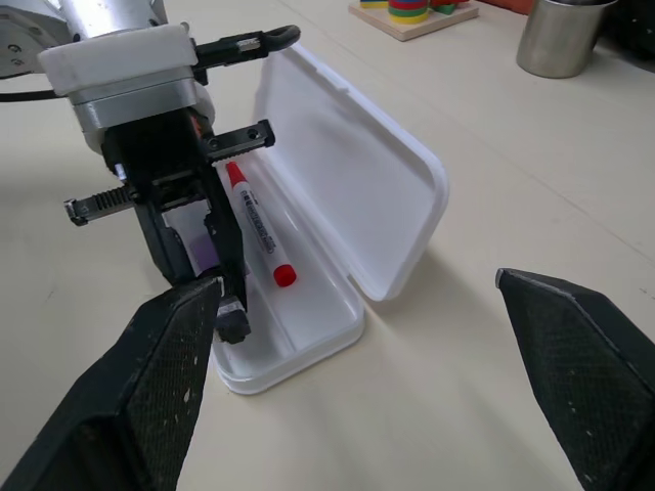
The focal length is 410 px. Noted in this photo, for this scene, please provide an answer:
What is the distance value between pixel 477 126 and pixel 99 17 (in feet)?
1.006

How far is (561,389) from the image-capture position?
0.249 ft

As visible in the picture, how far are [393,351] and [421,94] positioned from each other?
0.285 meters

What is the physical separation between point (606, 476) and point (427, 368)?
0.154m

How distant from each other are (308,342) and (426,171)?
0.113 m

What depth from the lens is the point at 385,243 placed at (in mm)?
219

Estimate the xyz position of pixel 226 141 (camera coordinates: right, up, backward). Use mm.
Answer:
(-46, 50, -193)

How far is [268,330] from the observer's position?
23.1 centimetres

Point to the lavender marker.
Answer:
(205, 249)

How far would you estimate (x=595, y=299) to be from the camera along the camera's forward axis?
7.5 centimetres

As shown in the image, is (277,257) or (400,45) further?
(400,45)

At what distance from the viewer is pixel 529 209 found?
0.295 meters

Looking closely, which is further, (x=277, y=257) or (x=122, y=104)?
(x=277, y=257)

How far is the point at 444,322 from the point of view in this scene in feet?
0.765

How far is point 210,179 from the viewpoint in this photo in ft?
0.628

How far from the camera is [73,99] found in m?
0.147

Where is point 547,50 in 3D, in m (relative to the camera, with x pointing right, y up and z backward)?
(0.228, 0.197, -0.404)

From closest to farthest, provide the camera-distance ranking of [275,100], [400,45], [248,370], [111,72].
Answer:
[111,72]
[248,370]
[275,100]
[400,45]

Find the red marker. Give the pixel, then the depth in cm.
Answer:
(254, 225), 27.7 cm
